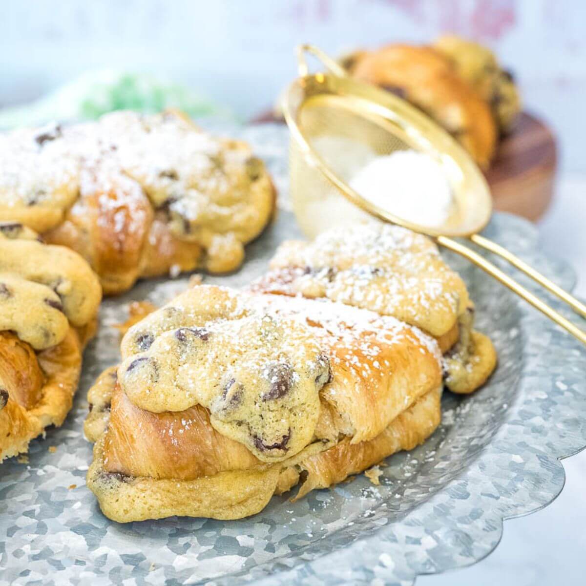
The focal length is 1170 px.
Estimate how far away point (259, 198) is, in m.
0.45
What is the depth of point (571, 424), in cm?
35.2
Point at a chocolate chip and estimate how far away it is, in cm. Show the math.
Position in the image: (278, 380)
Edge pixels: (272, 400), (283, 362)
Apparent size = √((283 - 272)² + (400 - 362)²) = 40 px
Real size ≈ 1.1 cm
Depth = focal length × real size / apparent size = 1170 × 1.1 / 40 = 32.2 cm
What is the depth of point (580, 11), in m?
0.69
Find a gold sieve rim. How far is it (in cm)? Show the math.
Position in the image: (395, 126)
Edge pixels: (298, 78), (490, 217)
Apparent size = √((490 - 298)² + (217 - 78)²) = 237 px
Real size ≈ 9.3 cm
Depth = focal length × real size / apparent size = 1170 × 9.3 / 237 = 45.9 cm
